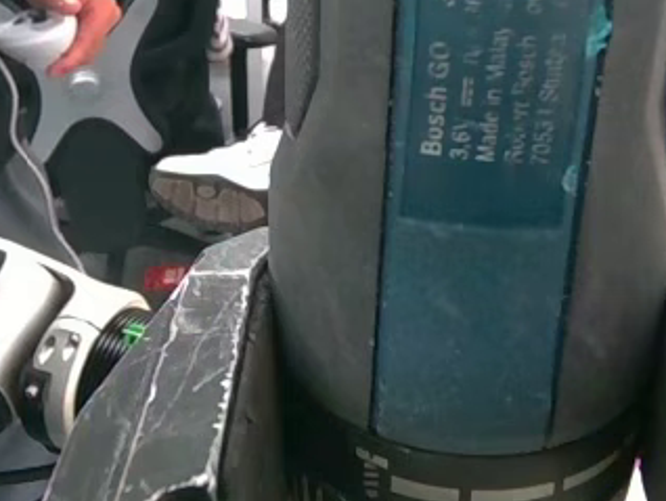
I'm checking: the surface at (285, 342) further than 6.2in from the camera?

no

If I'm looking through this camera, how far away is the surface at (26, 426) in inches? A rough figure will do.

about 13in

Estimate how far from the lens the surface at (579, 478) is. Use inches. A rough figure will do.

about 3in

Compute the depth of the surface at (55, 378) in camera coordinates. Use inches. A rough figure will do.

about 12in

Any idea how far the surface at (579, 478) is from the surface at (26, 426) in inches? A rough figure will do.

about 11in

